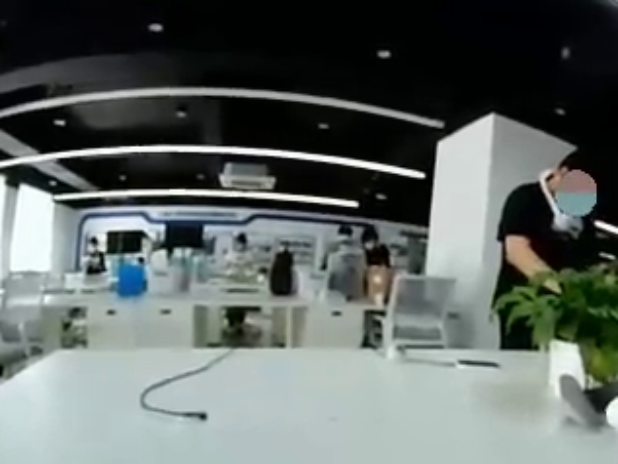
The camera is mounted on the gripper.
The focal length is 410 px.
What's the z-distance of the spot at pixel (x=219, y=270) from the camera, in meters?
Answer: roughly 4.326 meters
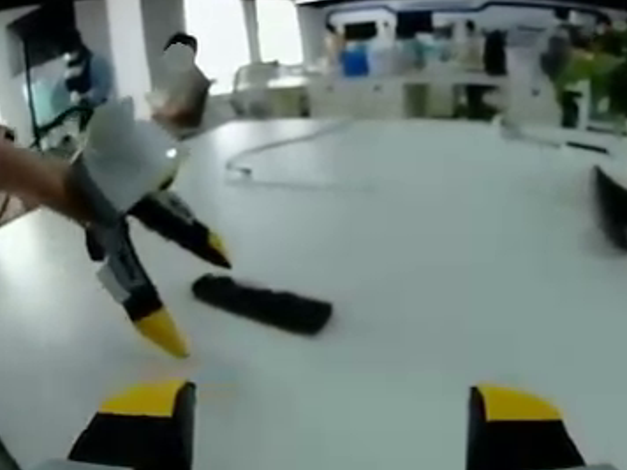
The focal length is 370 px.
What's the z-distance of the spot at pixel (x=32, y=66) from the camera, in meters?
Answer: roughly 1.355 meters
